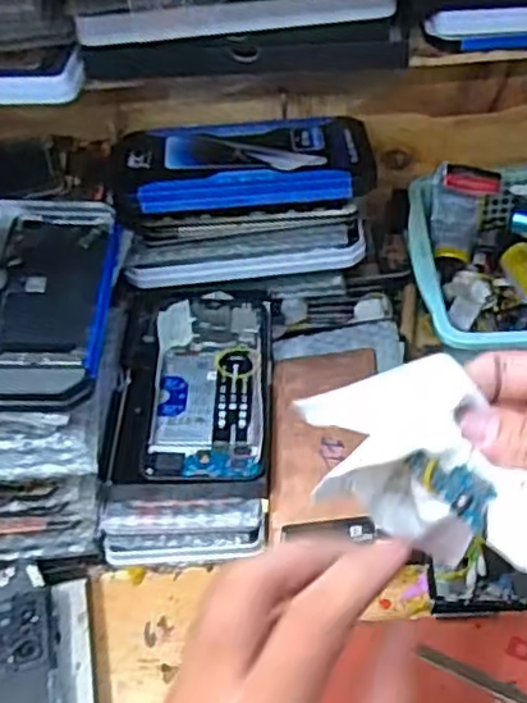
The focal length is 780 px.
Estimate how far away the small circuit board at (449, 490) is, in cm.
30.7
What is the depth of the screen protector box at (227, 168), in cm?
54.7
